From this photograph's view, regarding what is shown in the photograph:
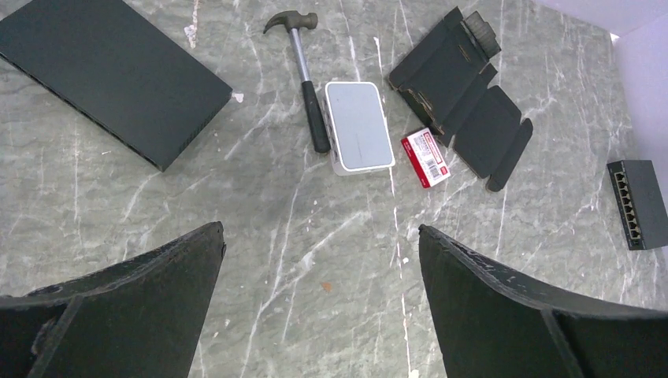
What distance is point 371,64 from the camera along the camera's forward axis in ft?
1.429

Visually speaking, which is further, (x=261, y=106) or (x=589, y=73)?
(x=589, y=73)

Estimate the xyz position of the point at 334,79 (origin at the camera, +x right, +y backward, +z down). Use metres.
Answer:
(0.001, -0.408, -0.133)

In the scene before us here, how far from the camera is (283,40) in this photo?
38.9cm

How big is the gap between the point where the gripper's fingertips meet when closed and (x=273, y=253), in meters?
0.200

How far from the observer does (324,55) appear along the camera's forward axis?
16.11 inches

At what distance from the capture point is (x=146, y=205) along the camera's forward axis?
11.77 inches

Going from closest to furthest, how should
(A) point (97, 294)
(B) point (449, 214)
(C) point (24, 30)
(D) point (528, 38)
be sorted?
(A) point (97, 294)
(C) point (24, 30)
(B) point (449, 214)
(D) point (528, 38)

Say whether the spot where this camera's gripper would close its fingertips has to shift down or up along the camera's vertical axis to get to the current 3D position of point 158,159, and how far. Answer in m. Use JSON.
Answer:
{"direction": "up", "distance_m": 0.044}

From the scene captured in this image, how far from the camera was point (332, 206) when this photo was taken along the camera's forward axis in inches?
14.70

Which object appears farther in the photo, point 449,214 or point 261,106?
point 449,214

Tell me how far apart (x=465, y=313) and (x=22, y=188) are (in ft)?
1.089

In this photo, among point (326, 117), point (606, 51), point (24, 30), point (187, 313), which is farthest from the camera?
point (606, 51)

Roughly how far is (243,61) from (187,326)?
12.35 inches

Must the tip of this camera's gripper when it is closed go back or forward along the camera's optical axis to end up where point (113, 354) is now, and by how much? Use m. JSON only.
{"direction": "back", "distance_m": 0.073}

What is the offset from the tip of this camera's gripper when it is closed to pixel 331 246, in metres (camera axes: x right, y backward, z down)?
(0.004, -0.214, 0.041)

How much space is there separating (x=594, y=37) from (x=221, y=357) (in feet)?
2.887

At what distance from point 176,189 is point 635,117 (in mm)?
870

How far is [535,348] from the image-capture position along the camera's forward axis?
0.208 feet

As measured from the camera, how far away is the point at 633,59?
73.4 centimetres

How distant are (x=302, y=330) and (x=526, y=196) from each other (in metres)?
0.388

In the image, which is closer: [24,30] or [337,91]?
[24,30]

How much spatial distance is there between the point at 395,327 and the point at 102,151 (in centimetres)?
33.8

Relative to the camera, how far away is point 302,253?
1.145 ft

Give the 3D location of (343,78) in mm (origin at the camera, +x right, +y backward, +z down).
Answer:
(13, -413, -137)

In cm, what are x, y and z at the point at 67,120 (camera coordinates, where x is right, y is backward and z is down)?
(-22.7, -28.7, -6.1)

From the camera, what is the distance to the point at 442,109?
18.41 inches
